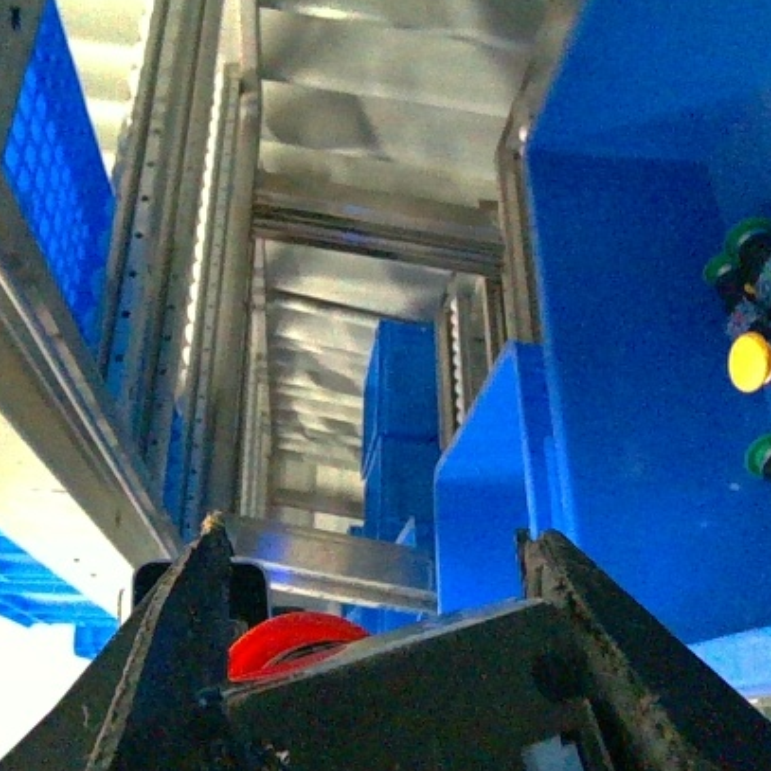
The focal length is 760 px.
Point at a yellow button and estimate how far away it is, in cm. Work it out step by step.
Pixel: (751, 358)
Opposite edges: (752, 332), (752, 391)
Size in the image = 391 - 332 = 59 px
True size ≈ 3.7 cm
Depth = focal length * true size / size in the image = 760 * 3.7 / 59 = 47.7 cm
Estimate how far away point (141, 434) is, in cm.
64.2
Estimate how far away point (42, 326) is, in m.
0.253
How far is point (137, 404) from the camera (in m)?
0.625
